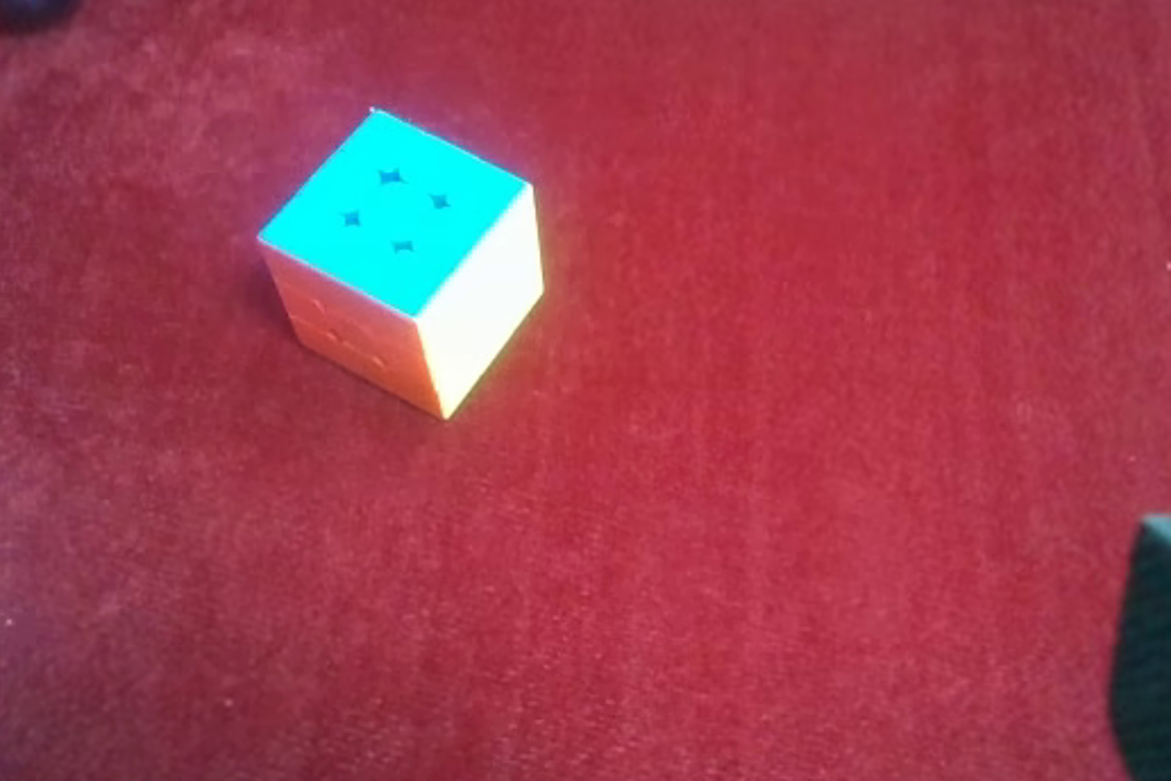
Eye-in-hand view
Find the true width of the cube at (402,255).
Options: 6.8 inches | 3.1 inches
3.1 inches
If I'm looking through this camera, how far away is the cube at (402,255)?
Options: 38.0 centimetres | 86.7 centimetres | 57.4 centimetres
38.0 centimetres
